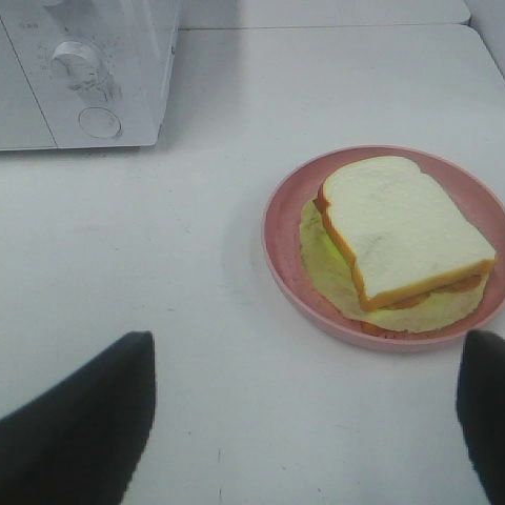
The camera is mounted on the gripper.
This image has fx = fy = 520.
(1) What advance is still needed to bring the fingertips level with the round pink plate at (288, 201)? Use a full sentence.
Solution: Projected onto the approach axis, the distance from the fingertips to the round pink plate at (288, 201) comes to 34.3 cm.
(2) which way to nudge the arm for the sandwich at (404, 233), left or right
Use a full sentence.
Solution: Relative to the end effector, the sandwich at (404, 233) falls on the right.
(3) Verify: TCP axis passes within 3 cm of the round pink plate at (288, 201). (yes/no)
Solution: No
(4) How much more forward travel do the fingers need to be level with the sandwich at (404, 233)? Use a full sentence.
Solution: For the fingertips to be even with the sandwich at (404, 233), the arm must advance 27.5 cm.
